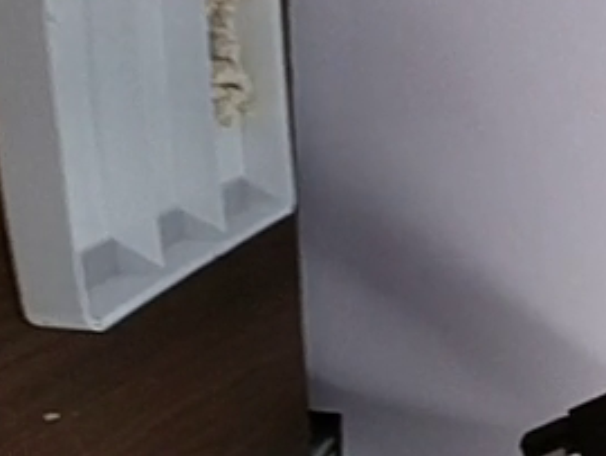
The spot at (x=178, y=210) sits 48.9 cm from the camera.
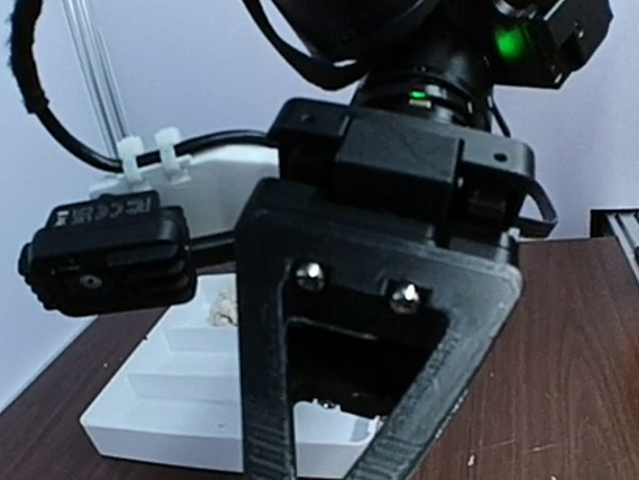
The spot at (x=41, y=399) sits 53.3 cm from the camera.
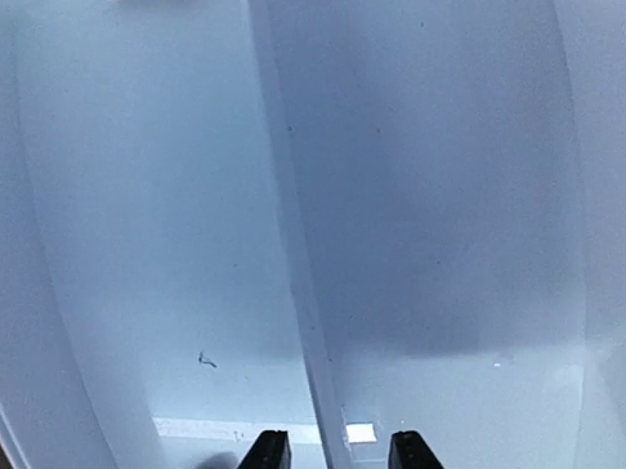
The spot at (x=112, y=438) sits 12.5 cm from the camera.
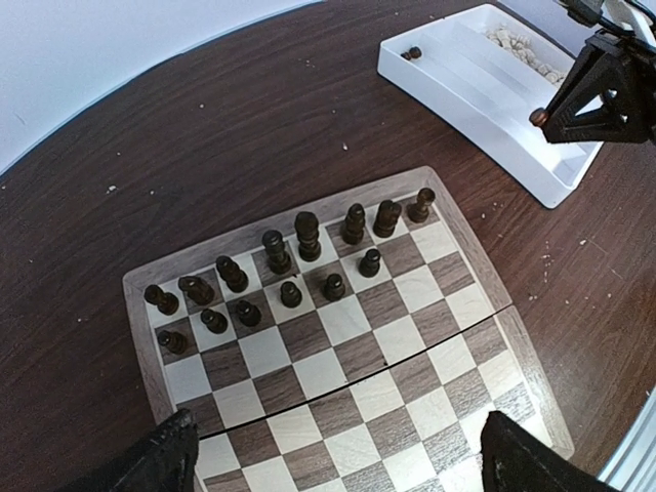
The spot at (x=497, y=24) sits 43.1 cm from the camera.
